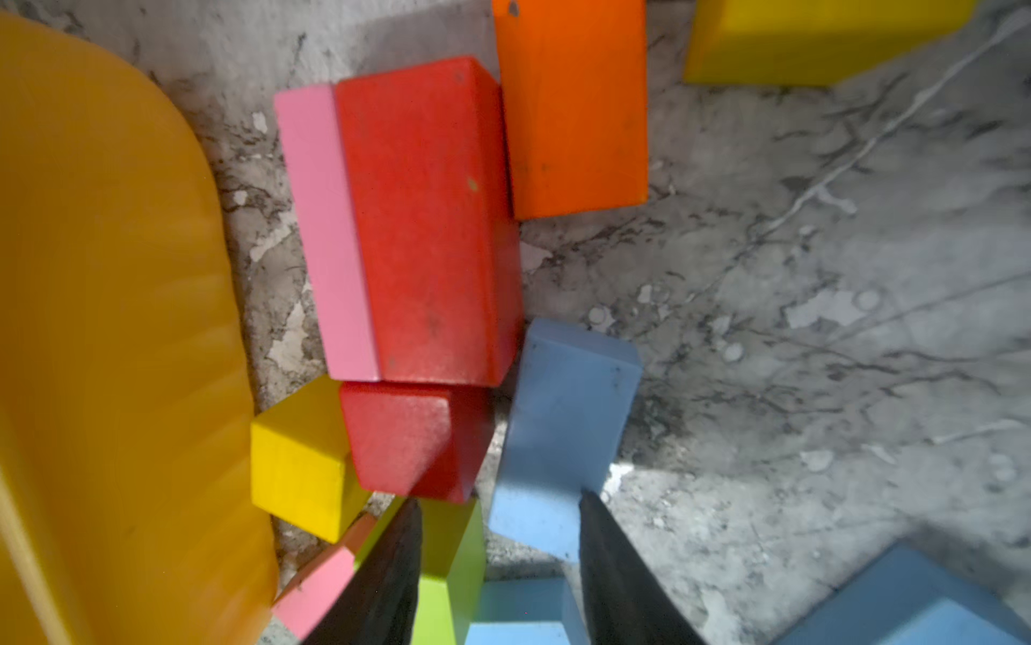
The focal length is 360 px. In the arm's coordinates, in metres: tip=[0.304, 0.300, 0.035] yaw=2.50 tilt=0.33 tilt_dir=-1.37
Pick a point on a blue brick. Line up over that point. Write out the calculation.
Blue brick: at (563, 424)
Where the gripper would land: (511, 498)
Error right in the image: about 0.014 m
Error up in the image: about 0.024 m
Image right, in the arm's axes = (cos(yaw), sin(yaw)) = (cos(2.50), sin(2.50)) = (-0.801, 0.598)
Image up, in the arm's axes = (-sin(yaw), cos(yaw)) = (-0.598, -0.801)
Move = error right * image right + error up * image up = 0.014 * (-0.801, 0.598) + 0.024 * (-0.598, -0.801) = (-0.026, -0.011) m
New position = tip + move = (0.304, 0.300) + (-0.026, -0.011) = (0.278, 0.289) m
Length of the move = sqrt((-0.026)^2 + (-0.011)^2) = 0.028 m
Lined up to begin with (within 0.02 m)? 0.028 >= 0.02, so no
